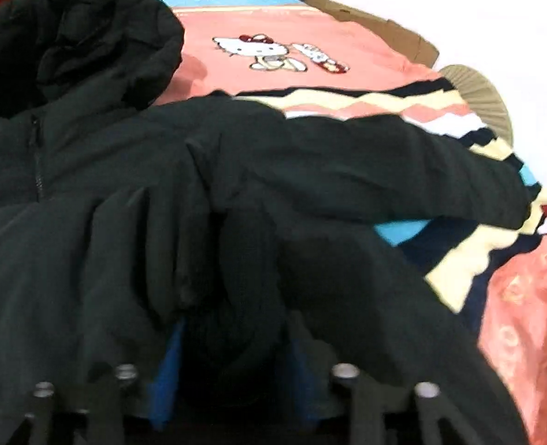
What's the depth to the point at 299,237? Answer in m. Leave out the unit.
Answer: 0.197
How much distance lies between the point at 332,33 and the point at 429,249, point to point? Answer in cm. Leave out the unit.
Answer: 68.5
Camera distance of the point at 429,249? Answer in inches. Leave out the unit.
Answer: 8.8
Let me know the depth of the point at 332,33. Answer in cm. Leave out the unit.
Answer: 64.5
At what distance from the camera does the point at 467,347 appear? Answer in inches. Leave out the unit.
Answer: 5.7
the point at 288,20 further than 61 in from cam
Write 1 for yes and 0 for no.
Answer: 0
